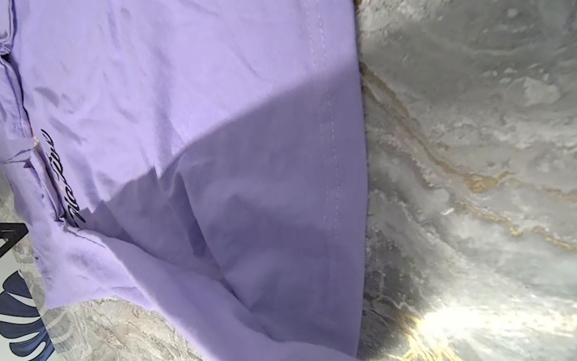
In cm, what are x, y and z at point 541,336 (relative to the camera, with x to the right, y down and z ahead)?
(10.0, 5.9, 13.8)

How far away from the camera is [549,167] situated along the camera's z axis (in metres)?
0.127

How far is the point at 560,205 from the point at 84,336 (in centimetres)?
60.7

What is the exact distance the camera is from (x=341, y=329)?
0.181 m

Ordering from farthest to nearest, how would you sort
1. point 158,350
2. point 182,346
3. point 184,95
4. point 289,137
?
point 158,350
point 182,346
point 184,95
point 289,137

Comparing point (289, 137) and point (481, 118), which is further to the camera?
point (289, 137)

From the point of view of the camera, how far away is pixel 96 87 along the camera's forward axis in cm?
26.9

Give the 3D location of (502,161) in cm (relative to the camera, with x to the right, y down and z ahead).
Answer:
(7.9, -0.6, 13.4)

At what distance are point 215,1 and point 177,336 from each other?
27.4cm

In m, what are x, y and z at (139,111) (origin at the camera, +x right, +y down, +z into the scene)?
(-0.107, -0.045, 0.239)

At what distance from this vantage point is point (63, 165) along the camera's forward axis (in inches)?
13.53

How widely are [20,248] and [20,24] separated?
1.400 ft

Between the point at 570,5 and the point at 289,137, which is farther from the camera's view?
the point at 289,137

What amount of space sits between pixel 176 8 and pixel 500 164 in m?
0.177

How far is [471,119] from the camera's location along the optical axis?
13.7 cm

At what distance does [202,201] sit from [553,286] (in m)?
0.175

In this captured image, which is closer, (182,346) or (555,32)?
(555,32)

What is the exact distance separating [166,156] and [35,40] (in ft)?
0.663

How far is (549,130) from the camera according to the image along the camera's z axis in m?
0.125

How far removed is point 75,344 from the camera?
540 millimetres

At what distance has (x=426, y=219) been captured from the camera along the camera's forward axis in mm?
154

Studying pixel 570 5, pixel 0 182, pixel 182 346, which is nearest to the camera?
pixel 570 5

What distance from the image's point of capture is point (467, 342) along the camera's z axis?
6.10 inches
